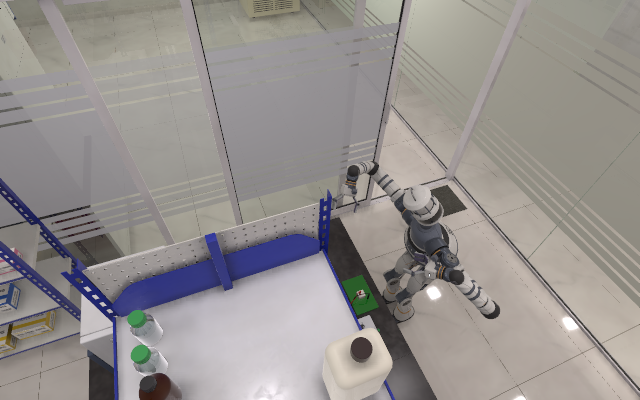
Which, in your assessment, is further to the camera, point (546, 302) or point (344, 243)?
point (546, 302)

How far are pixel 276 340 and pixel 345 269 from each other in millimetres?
1055

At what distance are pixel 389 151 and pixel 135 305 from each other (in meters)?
3.301

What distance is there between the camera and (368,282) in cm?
208.3

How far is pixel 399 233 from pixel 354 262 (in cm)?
124.3

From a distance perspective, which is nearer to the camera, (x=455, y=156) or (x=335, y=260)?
(x=335, y=260)

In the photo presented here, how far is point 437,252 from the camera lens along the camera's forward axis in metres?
1.906

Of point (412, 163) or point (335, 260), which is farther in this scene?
point (412, 163)

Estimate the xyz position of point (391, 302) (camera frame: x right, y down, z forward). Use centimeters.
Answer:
(56.3, 80.8, 284.3)

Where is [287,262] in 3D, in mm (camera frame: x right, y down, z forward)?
(-116, 223, 1290)

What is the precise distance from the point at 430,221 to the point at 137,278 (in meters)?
1.342

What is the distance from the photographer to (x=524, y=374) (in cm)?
253.5

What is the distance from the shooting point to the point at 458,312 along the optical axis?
9.246 ft

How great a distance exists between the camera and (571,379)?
8.272 ft

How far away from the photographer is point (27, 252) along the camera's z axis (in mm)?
2039

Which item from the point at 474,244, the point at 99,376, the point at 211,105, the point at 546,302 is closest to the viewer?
the point at 99,376

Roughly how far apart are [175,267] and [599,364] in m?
3.029

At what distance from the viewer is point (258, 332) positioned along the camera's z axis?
3.718 feet

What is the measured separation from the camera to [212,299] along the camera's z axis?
47.26 inches

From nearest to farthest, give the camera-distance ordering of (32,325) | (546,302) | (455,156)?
(32,325), (546,302), (455,156)

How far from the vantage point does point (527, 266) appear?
3093 mm

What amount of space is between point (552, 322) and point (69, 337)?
11.867 ft

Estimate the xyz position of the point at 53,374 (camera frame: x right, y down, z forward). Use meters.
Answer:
(-1.814, 1.188, 2.457)
